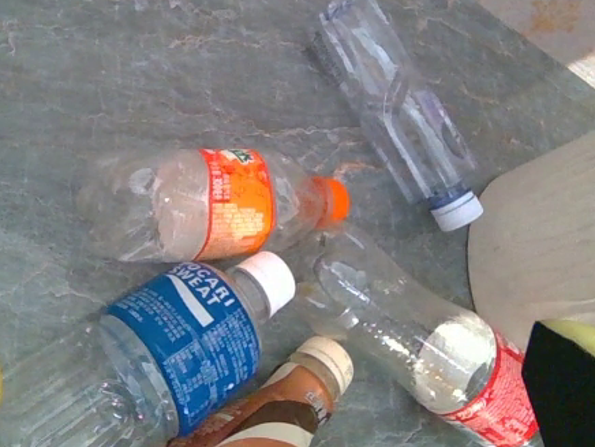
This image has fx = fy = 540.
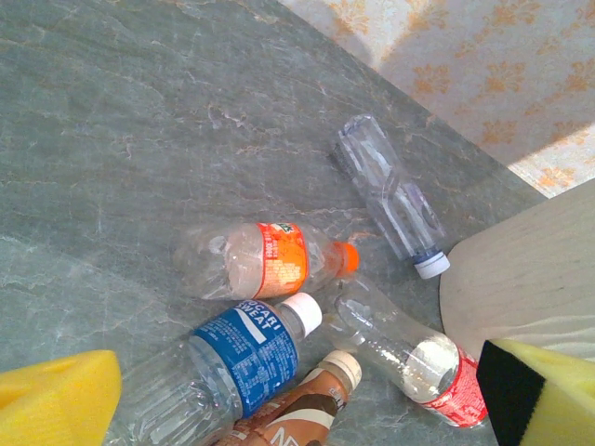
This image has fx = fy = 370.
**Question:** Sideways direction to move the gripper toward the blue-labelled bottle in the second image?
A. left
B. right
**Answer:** A

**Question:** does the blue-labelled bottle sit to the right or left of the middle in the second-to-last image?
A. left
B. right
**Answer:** A

